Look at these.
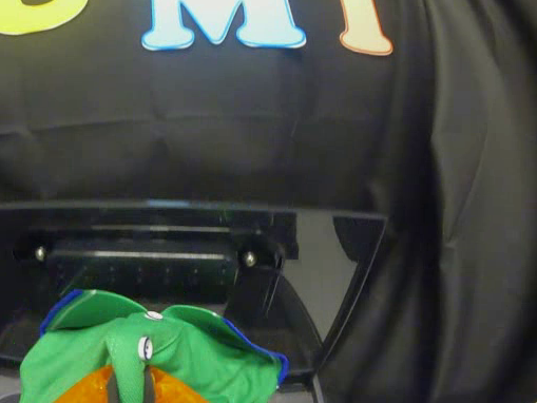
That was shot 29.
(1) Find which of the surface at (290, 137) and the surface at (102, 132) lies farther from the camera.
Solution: The surface at (290, 137)
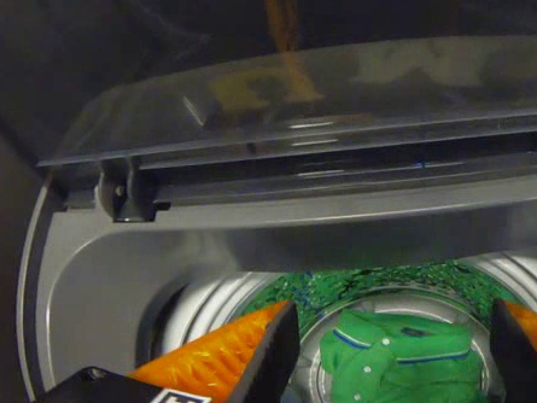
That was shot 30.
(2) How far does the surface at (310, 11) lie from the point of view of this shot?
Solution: 11.3 cm
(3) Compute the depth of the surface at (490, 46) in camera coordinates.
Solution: 11.2 cm
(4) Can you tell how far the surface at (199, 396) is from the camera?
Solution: 9.1 cm
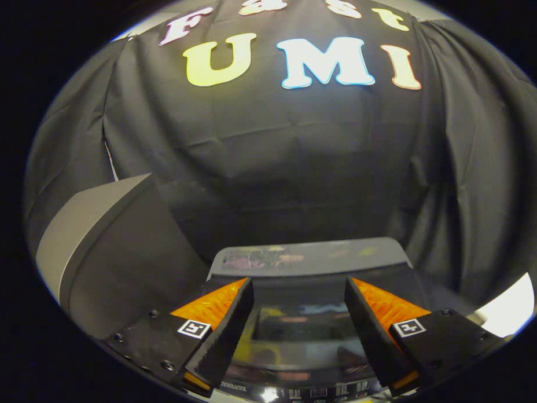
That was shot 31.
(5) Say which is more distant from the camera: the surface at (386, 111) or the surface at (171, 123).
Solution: The surface at (171, 123)
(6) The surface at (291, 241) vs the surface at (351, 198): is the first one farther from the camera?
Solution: Yep
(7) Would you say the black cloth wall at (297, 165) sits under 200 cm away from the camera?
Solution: Yep
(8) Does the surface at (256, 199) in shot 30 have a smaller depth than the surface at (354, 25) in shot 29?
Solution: Yep
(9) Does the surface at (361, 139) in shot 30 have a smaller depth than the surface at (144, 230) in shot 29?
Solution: Yep
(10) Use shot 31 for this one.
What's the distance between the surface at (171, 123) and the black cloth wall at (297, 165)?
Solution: 59.7 cm
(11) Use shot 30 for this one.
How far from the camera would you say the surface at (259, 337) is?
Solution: 13.5 cm
